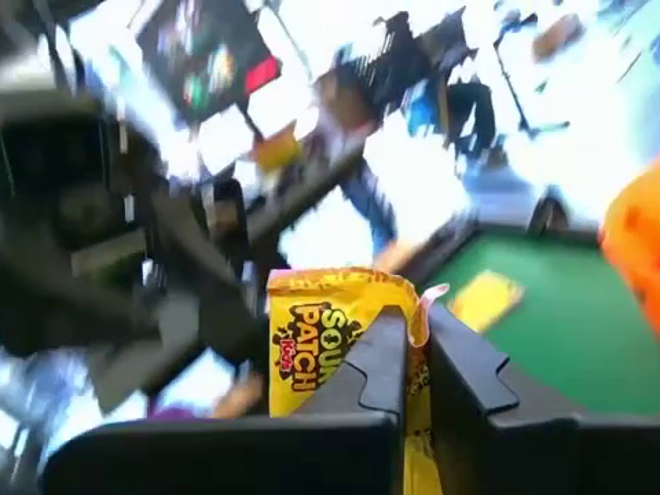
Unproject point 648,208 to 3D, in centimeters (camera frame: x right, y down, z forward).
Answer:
(26.3, -3.3, 34.3)

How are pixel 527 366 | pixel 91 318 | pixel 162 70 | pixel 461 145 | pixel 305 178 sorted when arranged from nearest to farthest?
pixel 91 318, pixel 527 366, pixel 305 178, pixel 162 70, pixel 461 145

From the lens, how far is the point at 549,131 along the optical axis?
307.2 centimetres

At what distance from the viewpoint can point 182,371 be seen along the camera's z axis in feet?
2.772

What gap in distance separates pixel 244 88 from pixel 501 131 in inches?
108.40

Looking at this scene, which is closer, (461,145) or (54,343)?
(54,343)

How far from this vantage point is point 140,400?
804mm

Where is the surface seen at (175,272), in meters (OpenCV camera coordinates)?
(-0.081, 0.013, 0.244)

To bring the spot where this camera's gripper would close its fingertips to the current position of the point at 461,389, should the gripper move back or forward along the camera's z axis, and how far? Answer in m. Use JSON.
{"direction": "back", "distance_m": 0.041}

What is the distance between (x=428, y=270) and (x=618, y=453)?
643mm

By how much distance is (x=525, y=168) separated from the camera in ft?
9.241

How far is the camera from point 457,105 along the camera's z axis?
3010 mm

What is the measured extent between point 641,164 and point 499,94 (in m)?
1.374

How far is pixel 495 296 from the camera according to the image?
1.763ft

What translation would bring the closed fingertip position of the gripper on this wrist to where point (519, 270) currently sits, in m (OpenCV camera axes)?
(0.223, 0.011, 0.448)

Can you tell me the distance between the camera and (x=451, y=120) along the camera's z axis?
3057 mm

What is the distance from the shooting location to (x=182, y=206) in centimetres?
24.3

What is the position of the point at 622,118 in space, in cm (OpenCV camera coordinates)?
(180.3, -79.6, 257.2)

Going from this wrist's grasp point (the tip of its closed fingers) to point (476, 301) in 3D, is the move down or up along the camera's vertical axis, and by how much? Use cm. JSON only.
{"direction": "down", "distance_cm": 5.0}

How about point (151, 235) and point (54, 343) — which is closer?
point (54, 343)

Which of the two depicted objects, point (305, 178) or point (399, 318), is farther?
point (305, 178)

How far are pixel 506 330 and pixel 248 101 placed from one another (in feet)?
2.662

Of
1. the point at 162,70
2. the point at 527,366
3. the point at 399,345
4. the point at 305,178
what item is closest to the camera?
the point at 399,345

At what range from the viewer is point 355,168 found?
104.2 centimetres

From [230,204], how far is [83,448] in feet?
0.876

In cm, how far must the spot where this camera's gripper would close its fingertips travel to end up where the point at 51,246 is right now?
17.4

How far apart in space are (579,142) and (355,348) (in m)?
3.101
